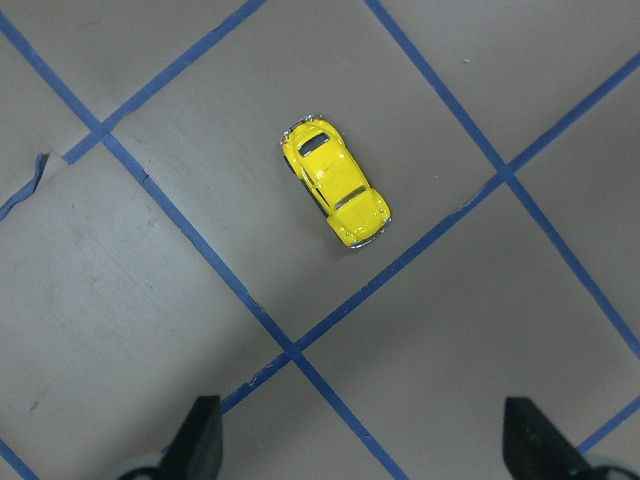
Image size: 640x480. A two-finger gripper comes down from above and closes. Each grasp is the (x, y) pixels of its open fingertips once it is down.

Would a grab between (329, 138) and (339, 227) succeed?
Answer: No

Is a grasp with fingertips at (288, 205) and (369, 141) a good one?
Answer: Yes

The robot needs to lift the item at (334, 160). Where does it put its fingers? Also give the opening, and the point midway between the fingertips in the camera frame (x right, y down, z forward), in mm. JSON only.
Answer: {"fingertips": [[301, 206], [368, 160]], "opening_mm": 65, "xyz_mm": [9, -45, 371]}

